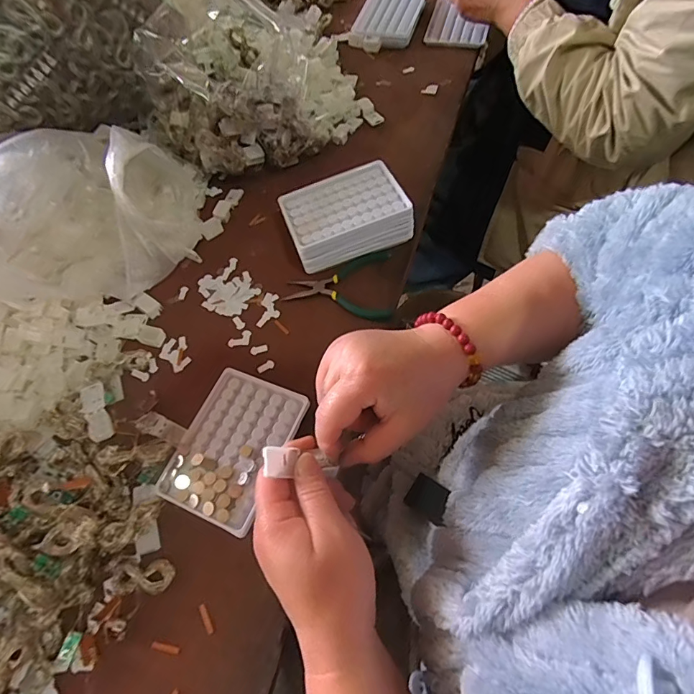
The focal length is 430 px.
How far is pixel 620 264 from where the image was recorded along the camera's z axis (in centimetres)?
30.0

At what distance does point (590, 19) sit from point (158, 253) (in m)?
0.597

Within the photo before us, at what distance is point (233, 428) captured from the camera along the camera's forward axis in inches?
15.97

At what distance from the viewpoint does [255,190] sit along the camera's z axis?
0.575 m

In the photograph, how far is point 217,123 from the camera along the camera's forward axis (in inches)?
21.27

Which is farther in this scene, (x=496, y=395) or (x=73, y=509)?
(x=496, y=395)

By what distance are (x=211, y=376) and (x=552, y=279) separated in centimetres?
33.2

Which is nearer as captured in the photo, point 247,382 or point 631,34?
point 247,382

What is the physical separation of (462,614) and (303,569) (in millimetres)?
87

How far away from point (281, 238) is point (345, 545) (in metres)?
0.379

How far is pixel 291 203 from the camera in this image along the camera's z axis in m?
0.502

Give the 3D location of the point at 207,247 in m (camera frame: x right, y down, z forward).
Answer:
(-0.171, -0.123, 0.534)

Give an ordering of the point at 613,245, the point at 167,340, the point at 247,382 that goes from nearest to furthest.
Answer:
the point at 613,245 → the point at 247,382 → the point at 167,340

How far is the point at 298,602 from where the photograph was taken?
0.237 metres

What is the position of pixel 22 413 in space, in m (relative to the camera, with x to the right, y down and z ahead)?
(-0.310, 0.063, 0.414)

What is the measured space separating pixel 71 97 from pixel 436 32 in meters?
0.550

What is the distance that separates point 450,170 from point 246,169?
1.367 ft

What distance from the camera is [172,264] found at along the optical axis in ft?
1.625

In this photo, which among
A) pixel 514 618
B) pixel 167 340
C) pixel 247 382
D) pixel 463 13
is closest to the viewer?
pixel 514 618

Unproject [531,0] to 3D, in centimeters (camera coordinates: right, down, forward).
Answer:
(24.4, -45.8, 57.3)

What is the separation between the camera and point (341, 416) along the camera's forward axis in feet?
0.892

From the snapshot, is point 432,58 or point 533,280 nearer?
point 533,280

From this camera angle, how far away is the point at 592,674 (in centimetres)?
17.6
